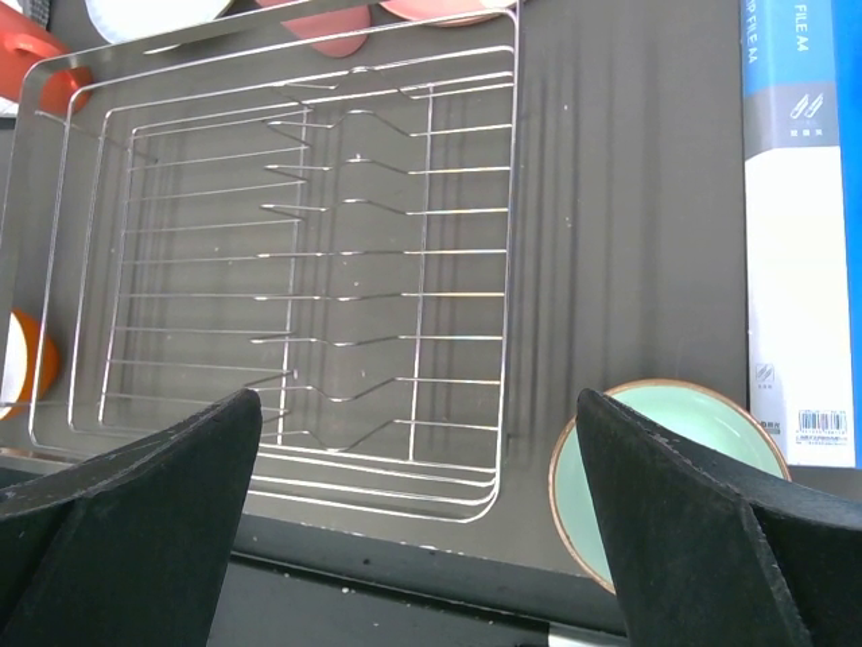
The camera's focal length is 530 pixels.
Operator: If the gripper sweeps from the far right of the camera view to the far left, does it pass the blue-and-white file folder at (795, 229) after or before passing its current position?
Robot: before
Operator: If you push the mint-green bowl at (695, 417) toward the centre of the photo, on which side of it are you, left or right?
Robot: right
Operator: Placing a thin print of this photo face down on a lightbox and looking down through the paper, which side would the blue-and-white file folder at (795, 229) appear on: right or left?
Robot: left
